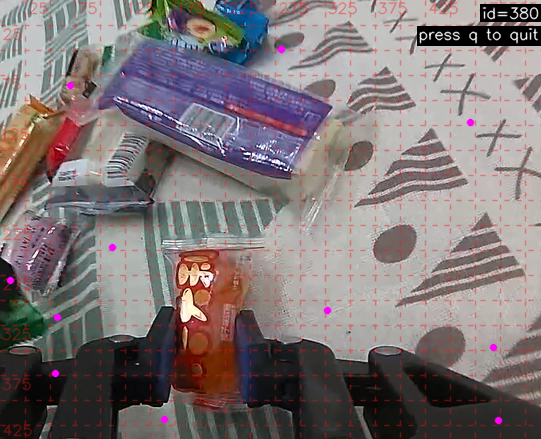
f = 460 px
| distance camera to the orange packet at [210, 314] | 13 cm |
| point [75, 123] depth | 25 cm |
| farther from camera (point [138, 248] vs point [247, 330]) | point [138, 248] |
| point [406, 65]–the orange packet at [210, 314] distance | 16 cm |
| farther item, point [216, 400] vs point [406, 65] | point [406, 65] |
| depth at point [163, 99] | 20 cm |
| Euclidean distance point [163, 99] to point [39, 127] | 12 cm |
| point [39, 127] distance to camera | 27 cm |
